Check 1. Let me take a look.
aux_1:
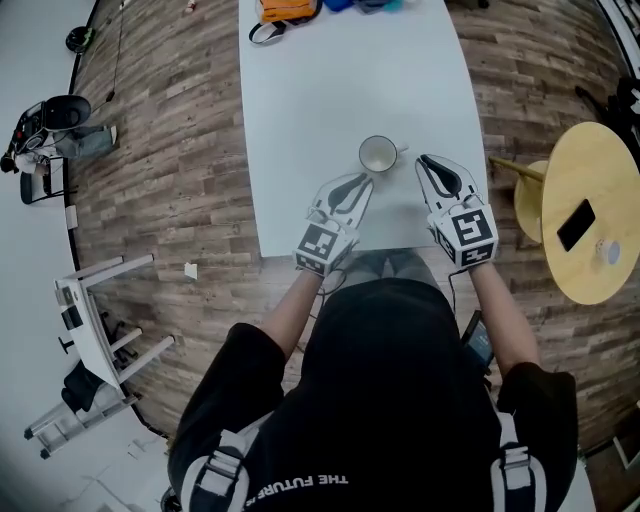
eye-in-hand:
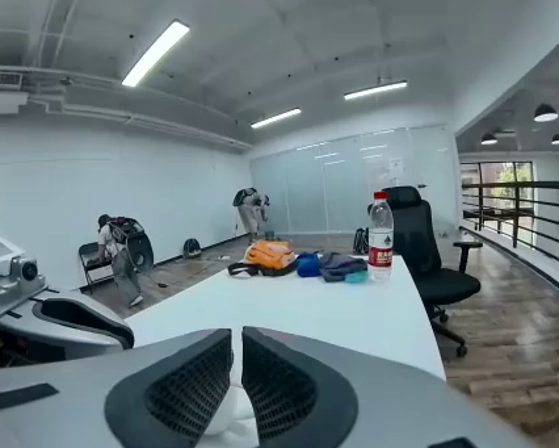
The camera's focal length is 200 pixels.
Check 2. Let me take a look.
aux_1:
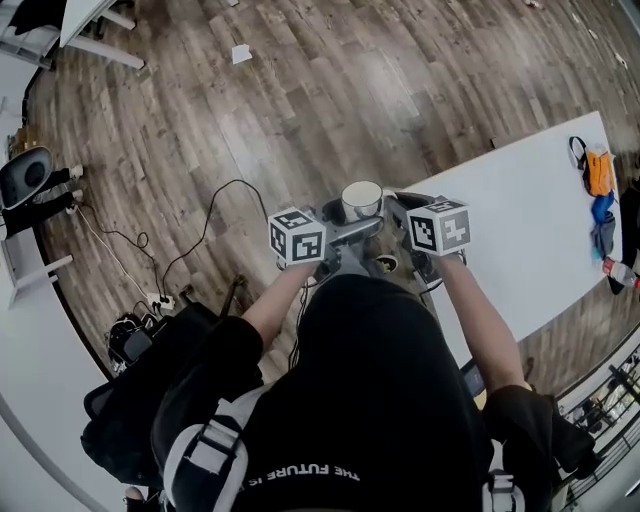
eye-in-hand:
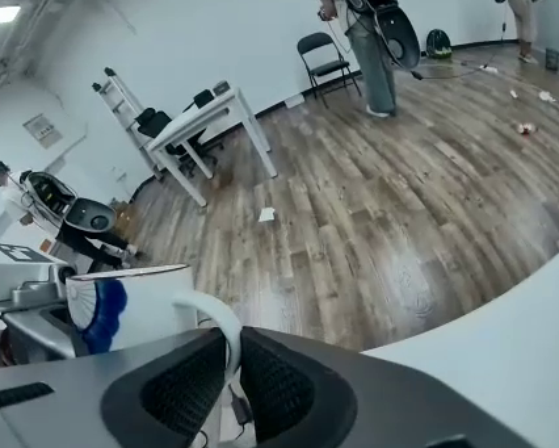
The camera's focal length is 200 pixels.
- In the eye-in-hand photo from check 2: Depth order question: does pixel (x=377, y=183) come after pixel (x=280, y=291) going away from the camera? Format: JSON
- {"result": true}
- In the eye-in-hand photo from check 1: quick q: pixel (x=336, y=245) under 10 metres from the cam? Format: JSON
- {"result": true}
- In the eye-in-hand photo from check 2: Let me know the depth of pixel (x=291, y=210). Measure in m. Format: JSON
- {"result_m": 1.33}
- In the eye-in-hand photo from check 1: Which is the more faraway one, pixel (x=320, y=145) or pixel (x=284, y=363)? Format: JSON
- {"result": "pixel (x=320, y=145)"}
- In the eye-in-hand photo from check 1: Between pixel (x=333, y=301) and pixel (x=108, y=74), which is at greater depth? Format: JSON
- {"result": "pixel (x=108, y=74)"}
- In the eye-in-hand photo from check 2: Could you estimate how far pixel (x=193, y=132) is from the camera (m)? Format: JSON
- {"result_m": 1.45}
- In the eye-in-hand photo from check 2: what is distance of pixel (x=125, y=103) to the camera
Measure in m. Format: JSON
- {"result_m": 2.27}
